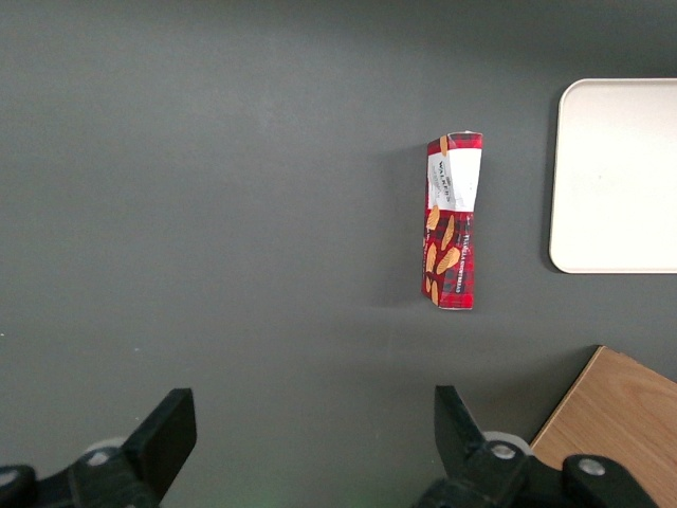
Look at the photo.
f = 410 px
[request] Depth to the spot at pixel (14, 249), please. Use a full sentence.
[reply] The spot at pixel (14, 249) sits 59.1 centimetres from the camera.
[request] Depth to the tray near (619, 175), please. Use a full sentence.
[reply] The tray near (619, 175) sits 57.1 centimetres from the camera.
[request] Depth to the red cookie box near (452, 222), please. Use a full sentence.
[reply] The red cookie box near (452, 222) sits 49.6 centimetres from the camera.
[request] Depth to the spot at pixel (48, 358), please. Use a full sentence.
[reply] The spot at pixel (48, 358) sits 61.4 centimetres from the camera.
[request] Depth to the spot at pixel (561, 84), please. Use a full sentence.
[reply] The spot at pixel (561, 84) sits 55.8 centimetres from the camera.
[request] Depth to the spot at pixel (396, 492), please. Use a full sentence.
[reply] The spot at pixel (396, 492) sits 63.8 centimetres from the camera.
